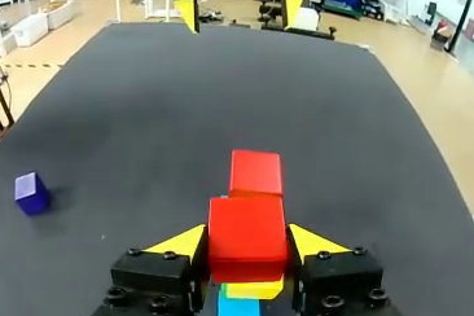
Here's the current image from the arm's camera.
Suppose a cable pulls the red cube @ (246, 225) and the purple cube @ (31, 193) toward the lens at the same speed. Does the red cube @ (246, 225) arrive first? Answer: Yes
From the camera's view, to catch the blue cube @ (238, 314) before it topples sideways into the purple cube @ (31, 193), put the support on its right or left side? Answer: Left
Suppose the image is a map with north at the bottom. Is the red cube @ (246, 225) north of the blue cube @ (238, 314)? Answer: No
If the purple cube @ (31, 193) should be pushed away from the red cube @ (246, 225), do the fingers go on its right or left side in the camera image? Answer: Right
